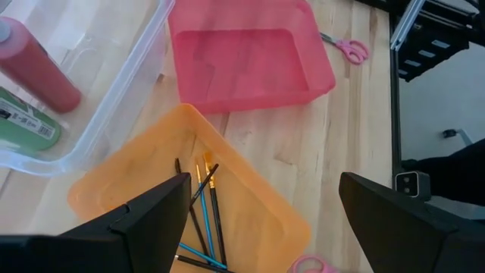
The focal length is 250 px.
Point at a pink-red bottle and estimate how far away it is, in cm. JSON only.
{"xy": [27, 65], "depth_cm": 25.2}
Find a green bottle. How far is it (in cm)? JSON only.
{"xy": [29, 129], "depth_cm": 28.1}
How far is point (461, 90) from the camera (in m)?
1.753
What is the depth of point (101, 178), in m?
0.317
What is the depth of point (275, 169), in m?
0.406
